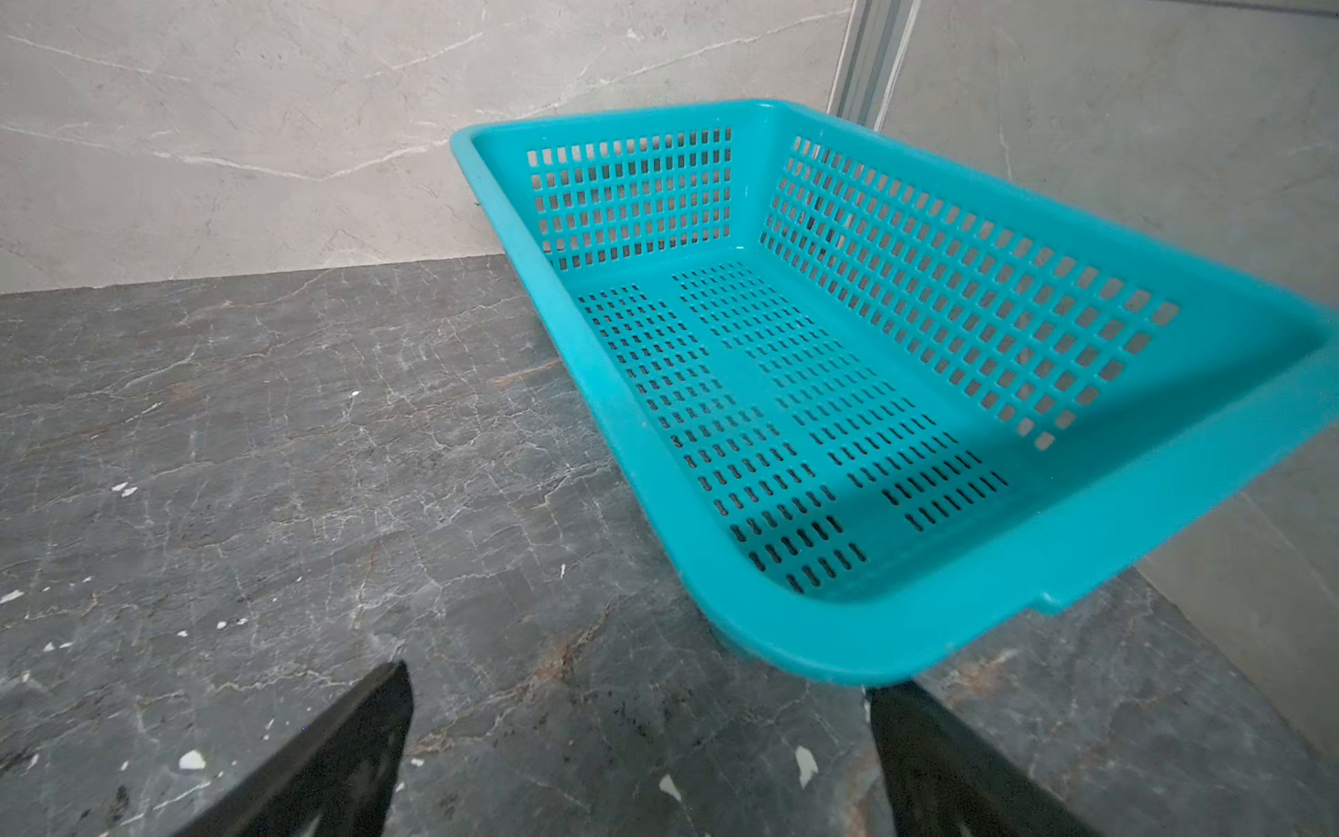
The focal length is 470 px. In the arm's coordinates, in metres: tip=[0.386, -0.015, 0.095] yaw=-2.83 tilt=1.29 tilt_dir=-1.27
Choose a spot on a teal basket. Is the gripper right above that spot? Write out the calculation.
Teal basket: pixel (923, 393)
Spot straight below the gripper: (631, 794)
Error right in the image ≈ 0.176 m
Error up in the image ≈ 0.183 m
Image right, in the arm's axes = (cos(yaw), sin(yaw)) = (cos(-2.83), sin(-2.83)) = (-0.952, -0.307)
Image up, in the arm's axes = (-sin(yaw), cos(yaw)) = (0.307, -0.952)
Move = error right · image right + error up · image up = 0.176 · (-0.952, -0.307) + 0.183 · (0.307, -0.952) = (-0.111, -0.228) m
New position = tip + move = (0.386, -0.015) + (-0.111, -0.228) = (0.275, -0.243) m
Length of the move = √((-0.111)² + (-0.228)²) = 0.254 m
Lined up (within 0.02 m)? 0.254 ≥ 0.02, so no
